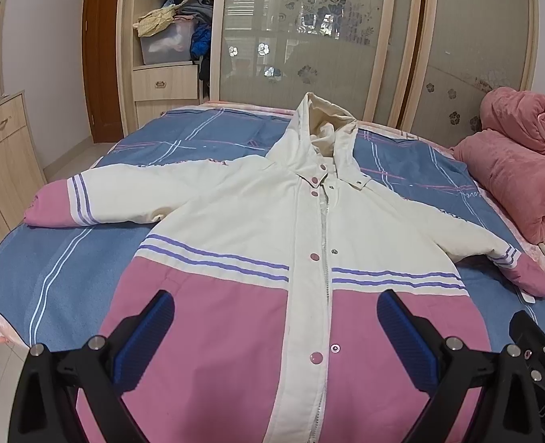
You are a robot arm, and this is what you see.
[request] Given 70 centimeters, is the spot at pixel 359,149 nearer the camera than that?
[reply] no
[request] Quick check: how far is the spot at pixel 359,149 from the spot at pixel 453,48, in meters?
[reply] 0.912 meters
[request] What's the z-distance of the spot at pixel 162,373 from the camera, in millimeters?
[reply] 213 millimeters
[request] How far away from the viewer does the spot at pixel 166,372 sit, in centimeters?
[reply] 21.5 centimeters
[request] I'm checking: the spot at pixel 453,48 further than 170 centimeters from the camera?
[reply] no
